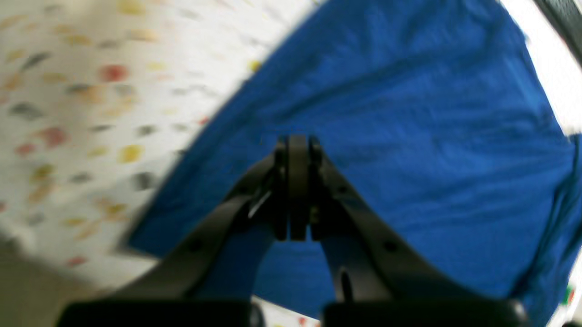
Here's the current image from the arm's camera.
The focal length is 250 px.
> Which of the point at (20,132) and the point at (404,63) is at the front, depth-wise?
the point at (20,132)
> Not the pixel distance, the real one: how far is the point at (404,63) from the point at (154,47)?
about 25.1 cm
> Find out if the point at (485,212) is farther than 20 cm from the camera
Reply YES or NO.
YES
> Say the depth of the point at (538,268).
about 37.0 cm
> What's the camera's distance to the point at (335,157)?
about 25.0 cm
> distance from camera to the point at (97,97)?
about 18.2 cm
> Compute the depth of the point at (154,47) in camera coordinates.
about 19.5 cm
